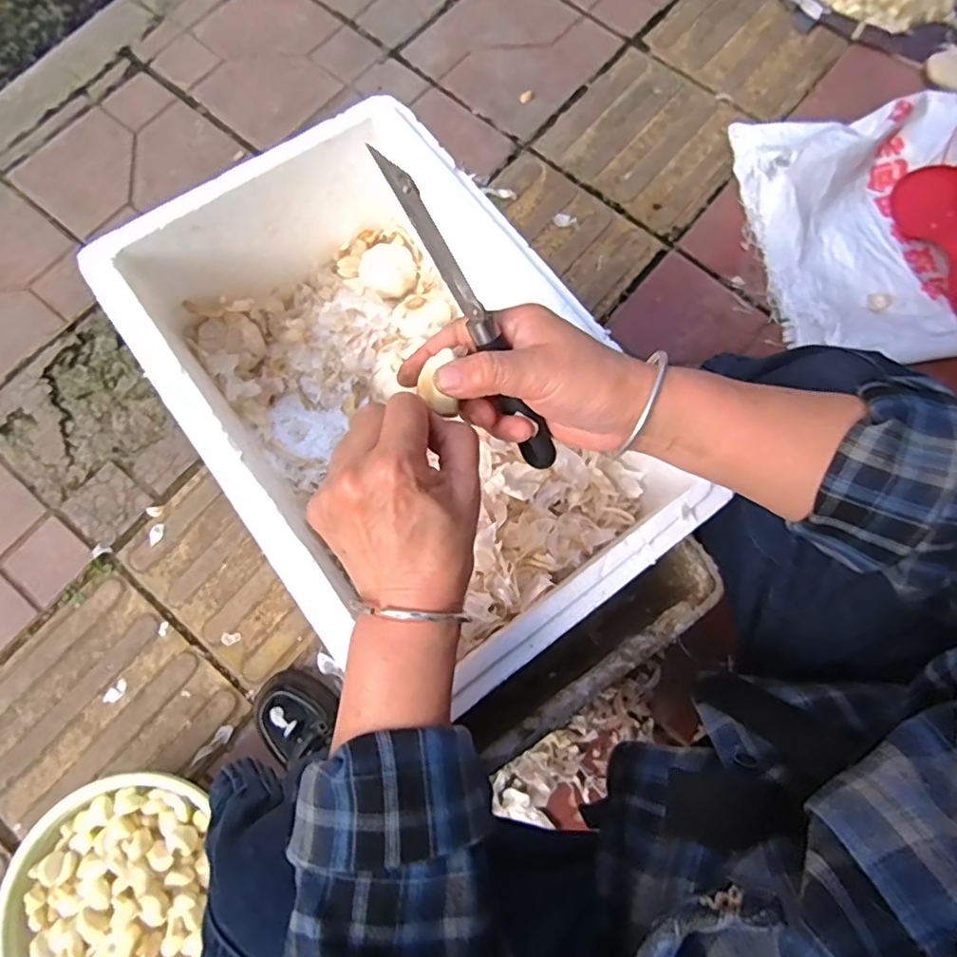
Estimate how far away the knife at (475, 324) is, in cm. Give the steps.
Edge pixels: (393, 163), (545, 470)
Actual span across the view ~ 17.8 cm
Apparent span = sqrt((545 - 393)**2 + (470 - 163)**2) = 343 px
Focal length ~ 580 px
Depth = focal length * actual span / apparent span = 580 * 17.8 / 343 = 30.1 cm
